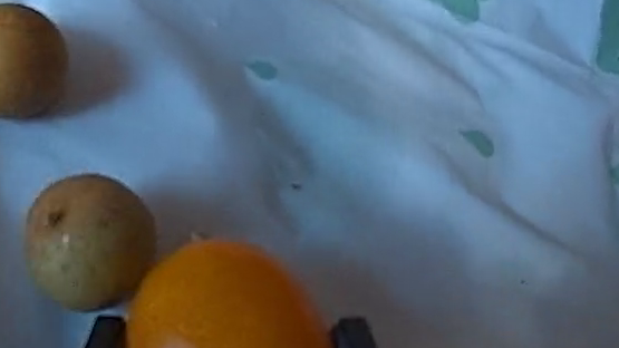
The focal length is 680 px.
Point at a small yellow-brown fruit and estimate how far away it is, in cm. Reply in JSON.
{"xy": [10, 50], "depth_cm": 14.1}
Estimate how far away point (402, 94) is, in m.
0.200
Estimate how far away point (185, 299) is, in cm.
10.5
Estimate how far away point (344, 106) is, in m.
0.187
